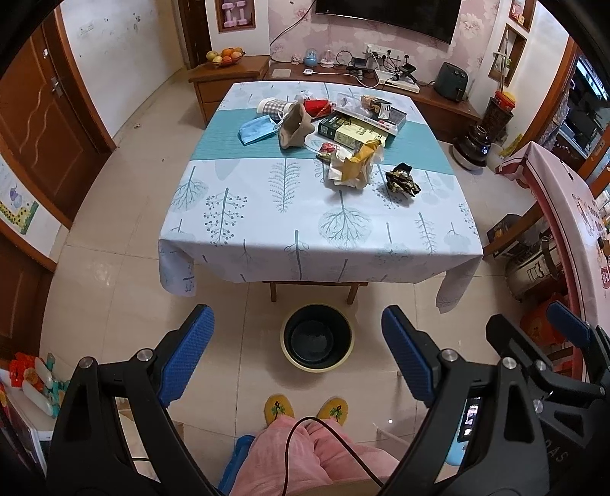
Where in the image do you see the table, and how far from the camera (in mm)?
[266,244], 373 mm

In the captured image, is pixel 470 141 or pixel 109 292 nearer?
pixel 109 292

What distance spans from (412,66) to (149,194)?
214.7 cm

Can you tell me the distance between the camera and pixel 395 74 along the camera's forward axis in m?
1.445

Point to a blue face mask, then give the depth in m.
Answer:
[257,129], 0.502 m

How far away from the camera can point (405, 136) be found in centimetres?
54.9

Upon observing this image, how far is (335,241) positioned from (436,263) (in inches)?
8.35

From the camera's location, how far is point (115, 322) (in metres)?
0.886

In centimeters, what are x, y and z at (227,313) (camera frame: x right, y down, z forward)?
(-31.2, 30.6, 95.2)

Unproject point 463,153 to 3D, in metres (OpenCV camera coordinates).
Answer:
(1.347, -0.731, 1.479)

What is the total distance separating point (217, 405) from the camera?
75.2 centimetres

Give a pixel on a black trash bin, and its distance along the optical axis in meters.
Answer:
(317, 339), 0.862 meters

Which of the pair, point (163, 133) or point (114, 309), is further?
point (163, 133)

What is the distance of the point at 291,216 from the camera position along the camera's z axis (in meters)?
0.401

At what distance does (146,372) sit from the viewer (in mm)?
61

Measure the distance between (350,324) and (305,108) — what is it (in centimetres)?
65.0

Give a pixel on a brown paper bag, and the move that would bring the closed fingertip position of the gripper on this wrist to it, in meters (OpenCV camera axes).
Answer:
(294, 126), offset (-0.010, -0.289, 0.339)

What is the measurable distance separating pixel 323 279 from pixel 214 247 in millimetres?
213

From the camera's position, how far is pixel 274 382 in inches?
32.15

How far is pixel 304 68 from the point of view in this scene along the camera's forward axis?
59.12 inches

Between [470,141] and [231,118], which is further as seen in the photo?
[470,141]
